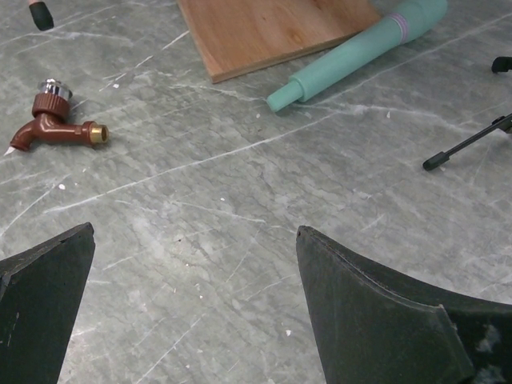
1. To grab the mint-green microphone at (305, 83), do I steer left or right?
right
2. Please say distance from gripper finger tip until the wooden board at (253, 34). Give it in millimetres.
353 millimetres
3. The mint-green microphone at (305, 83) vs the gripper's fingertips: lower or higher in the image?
higher
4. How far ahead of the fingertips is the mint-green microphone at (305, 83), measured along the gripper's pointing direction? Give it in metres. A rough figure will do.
0.24 metres
